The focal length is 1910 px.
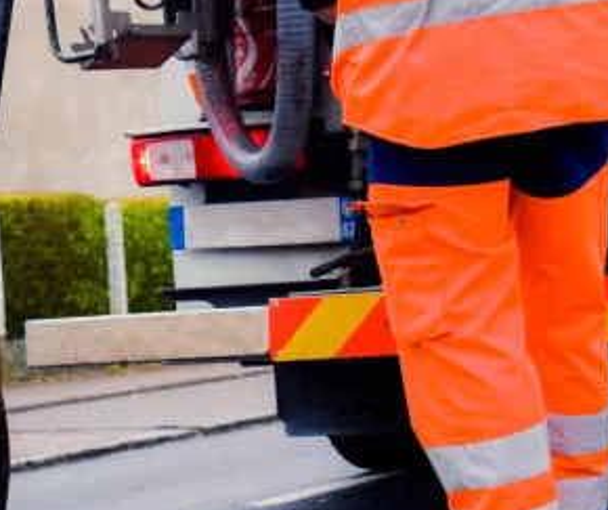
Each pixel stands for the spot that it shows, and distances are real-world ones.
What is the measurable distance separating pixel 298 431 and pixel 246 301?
50cm

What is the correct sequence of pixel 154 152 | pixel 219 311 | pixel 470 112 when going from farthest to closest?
pixel 154 152
pixel 219 311
pixel 470 112

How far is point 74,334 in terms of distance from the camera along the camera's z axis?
473 centimetres

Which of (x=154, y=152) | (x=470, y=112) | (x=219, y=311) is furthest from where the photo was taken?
(x=154, y=152)

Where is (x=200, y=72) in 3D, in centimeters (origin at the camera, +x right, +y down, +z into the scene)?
(-28, -50, 520)

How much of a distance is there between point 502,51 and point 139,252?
1346 centimetres

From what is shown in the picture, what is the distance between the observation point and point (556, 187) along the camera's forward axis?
11.0 feet

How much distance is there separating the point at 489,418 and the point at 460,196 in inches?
14.8

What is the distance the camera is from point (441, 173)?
127 inches

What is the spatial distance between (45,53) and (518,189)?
67.4 feet

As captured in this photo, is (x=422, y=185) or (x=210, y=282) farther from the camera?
(x=210, y=282)

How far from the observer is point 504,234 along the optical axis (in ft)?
10.7

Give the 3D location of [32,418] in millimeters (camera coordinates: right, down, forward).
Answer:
(-1552, 935, 10885)

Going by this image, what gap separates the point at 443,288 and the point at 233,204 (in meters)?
2.12

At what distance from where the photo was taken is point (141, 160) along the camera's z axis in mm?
5462

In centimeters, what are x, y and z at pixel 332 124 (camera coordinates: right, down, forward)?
(8, -35, 509)

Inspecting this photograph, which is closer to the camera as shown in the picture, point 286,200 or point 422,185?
point 422,185

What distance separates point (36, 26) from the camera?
23344 millimetres

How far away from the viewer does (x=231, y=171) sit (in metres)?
5.29

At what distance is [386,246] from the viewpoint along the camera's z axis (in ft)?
10.8

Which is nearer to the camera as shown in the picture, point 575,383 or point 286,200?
point 575,383

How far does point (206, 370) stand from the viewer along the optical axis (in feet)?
46.9

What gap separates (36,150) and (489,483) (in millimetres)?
20844
